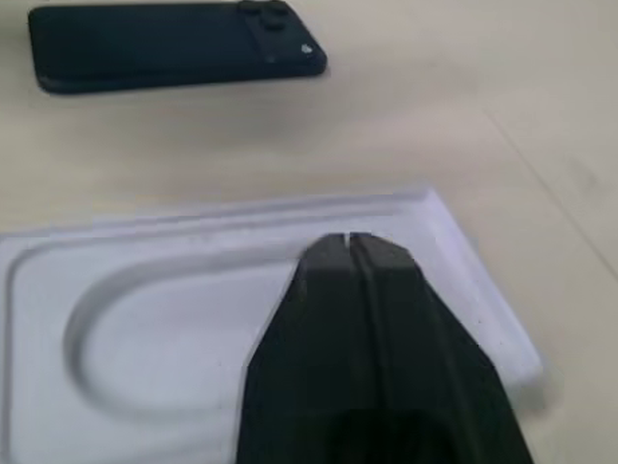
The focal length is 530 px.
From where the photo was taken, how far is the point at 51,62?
0.263m

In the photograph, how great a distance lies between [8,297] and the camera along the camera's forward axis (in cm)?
18.2

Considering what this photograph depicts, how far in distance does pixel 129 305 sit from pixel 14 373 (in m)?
0.041

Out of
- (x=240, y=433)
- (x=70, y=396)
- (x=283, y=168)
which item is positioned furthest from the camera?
(x=283, y=168)

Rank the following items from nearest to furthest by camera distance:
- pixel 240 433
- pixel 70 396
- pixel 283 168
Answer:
pixel 240 433, pixel 70 396, pixel 283 168

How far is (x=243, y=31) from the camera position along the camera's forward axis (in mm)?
316

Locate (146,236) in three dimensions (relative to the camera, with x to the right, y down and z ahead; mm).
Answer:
(-64, 2, 209)

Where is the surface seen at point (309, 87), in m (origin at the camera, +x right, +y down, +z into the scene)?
(0.000, -0.083, 0.303)

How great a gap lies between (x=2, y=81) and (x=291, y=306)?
25.8 cm

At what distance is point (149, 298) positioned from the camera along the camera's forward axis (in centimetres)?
19.2

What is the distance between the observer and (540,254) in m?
0.245

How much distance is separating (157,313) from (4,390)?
5.2cm

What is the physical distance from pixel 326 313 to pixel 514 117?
291mm

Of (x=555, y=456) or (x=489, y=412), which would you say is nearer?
(x=489, y=412)

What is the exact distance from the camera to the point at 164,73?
27.6 cm

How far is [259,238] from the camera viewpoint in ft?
0.713

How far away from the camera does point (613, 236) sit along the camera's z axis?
263mm

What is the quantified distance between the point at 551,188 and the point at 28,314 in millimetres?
252

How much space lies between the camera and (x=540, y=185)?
0.280 m

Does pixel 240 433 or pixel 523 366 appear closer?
pixel 240 433

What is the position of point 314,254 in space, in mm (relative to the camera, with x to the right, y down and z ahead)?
(1, 3, 83)

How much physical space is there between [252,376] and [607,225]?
10.14 inches

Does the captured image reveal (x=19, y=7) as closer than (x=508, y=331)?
No
